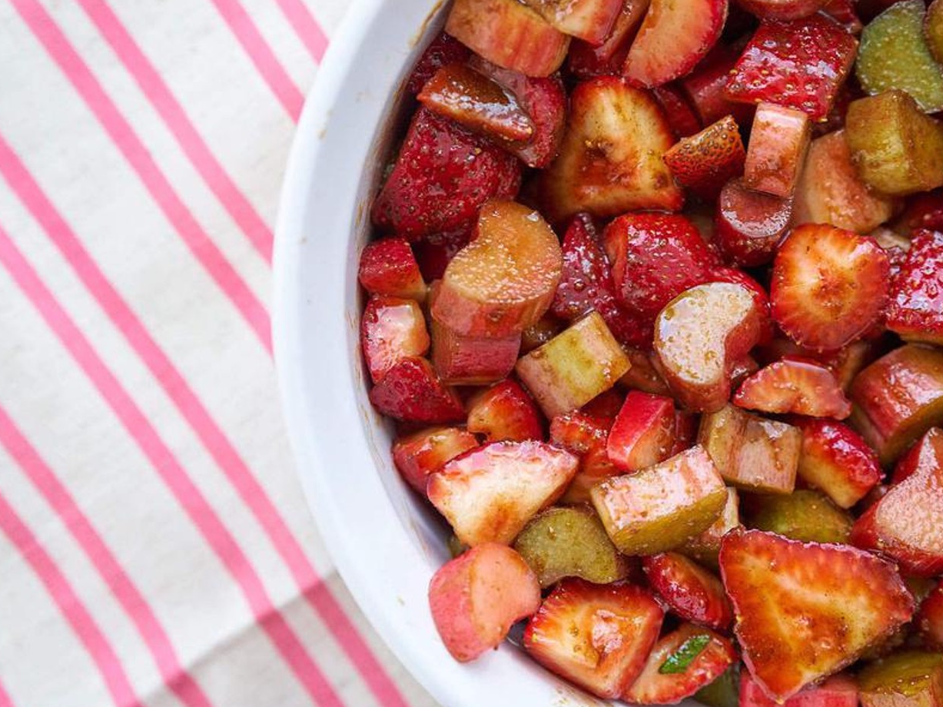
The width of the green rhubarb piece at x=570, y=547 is 0.6 in.
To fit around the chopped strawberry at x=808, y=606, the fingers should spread 1.1 in.
